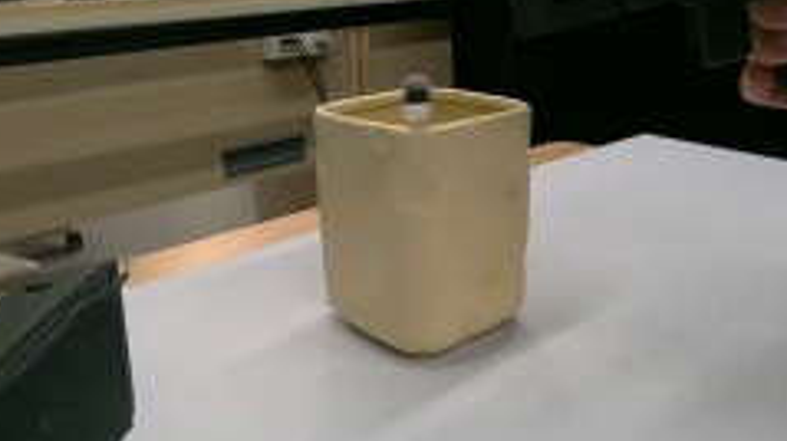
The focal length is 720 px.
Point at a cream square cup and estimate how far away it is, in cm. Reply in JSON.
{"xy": [423, 185], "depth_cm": 29.3}
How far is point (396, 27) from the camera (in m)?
1.69
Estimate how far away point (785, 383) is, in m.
0.30
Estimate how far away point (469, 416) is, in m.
0.29
